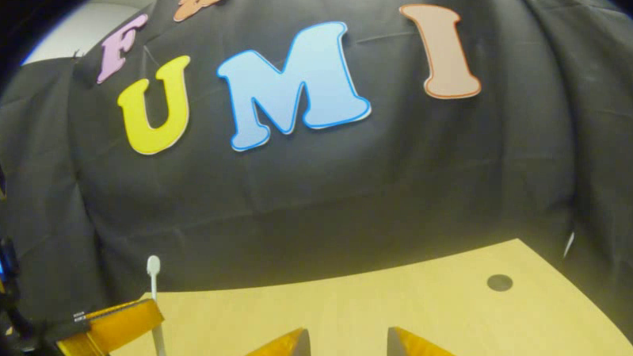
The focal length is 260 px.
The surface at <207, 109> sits 58.3 cm from the camera.
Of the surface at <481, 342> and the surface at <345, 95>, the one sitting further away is the surface at <345, 95>.
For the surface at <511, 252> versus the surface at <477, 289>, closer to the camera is the surface at <477, 289>.
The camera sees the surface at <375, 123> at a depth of 50.8 cm.
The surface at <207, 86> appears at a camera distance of 57.7 cm.
